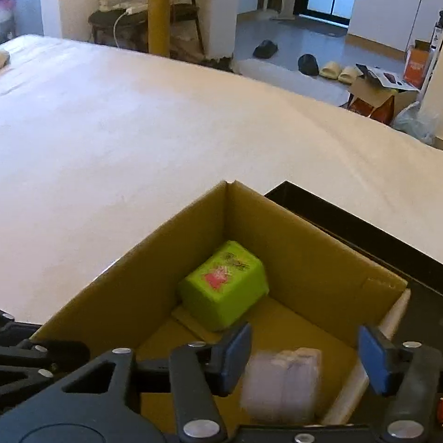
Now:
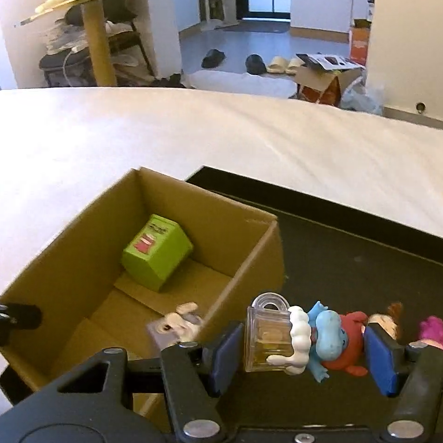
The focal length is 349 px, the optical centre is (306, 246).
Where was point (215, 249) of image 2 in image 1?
[307, 293]
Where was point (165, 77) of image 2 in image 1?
[215, 58]
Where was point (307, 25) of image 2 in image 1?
[364, 35]
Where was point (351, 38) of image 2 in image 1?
[409, 58]
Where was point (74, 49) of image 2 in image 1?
[128, 10]
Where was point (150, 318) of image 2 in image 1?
hidden
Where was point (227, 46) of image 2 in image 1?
[280, 39]
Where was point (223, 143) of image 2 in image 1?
[300, 153]
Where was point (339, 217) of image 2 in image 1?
[430, 272]
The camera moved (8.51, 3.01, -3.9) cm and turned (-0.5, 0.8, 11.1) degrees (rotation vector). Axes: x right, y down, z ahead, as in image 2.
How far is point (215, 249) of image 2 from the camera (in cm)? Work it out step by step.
Match in image 1: (307, 293)
Lens distortion: small
With the camera's turn undone = (307, 293) rotated by (0.5, -0.8, -11.1) degrees = (311, 289)
Shift in x = 311 - 215 = 96 px
Pixels from centre = 311 - 306 = 5 px
Depth = (focal length * move right - pixels from centre * move ahead) / shift = (349 * 8.51 - 5 * (-3.9)) / 96 = (2969.99 - (-19.5)) / 96 = 2989.49 / 96 = 31.1 cm
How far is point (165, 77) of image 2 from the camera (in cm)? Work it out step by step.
Match in image 1: (215, 58)
Lens distortion: too large to triangulate
Estimated depth ~ 164.2 cm
